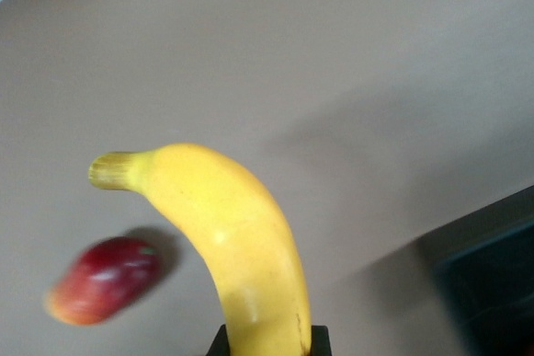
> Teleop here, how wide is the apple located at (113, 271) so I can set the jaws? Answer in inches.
2.4 inches
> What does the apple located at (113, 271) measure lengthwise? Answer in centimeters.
10.6 centimeters
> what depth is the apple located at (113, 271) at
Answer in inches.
12.3 inches
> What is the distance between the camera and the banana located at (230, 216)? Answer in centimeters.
13.0 centimeters
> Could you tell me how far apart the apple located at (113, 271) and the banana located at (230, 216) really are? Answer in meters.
0.233 meters
